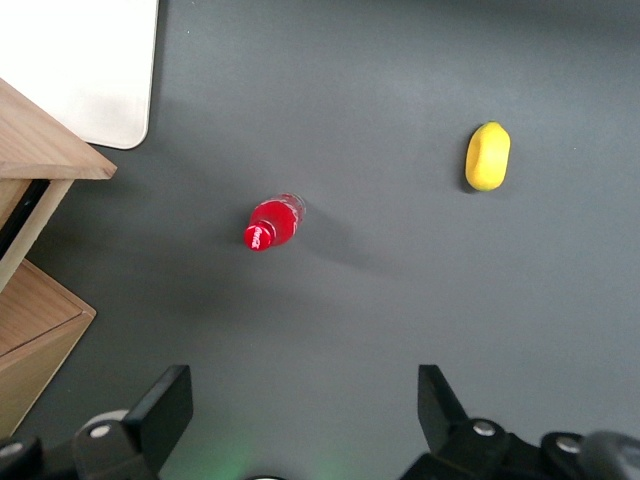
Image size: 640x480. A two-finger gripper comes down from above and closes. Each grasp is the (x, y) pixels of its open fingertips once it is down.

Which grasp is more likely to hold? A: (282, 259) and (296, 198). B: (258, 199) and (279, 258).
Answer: B

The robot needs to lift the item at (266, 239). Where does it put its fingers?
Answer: [[244, 208], [289, 250]]

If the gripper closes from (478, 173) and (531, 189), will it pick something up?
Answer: No

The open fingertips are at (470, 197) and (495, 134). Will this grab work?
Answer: No

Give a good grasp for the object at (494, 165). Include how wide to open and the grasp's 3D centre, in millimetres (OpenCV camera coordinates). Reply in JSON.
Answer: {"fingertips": [[452, 154], [518, 153]], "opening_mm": 84, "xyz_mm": [207, -111, 495]}

